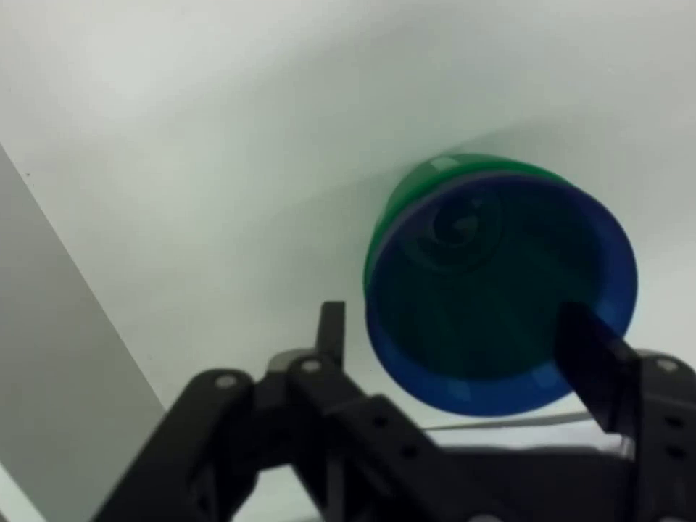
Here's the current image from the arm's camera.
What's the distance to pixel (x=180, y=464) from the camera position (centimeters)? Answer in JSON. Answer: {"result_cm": 9.0}
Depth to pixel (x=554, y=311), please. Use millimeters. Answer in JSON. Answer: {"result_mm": 185}
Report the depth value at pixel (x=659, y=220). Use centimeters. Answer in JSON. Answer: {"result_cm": 24.5}
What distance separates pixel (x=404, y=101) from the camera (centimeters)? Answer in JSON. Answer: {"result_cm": 22.9}
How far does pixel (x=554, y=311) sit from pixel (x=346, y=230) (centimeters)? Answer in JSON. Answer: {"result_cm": 10.5}
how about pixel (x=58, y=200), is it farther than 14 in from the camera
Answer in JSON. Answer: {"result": false}
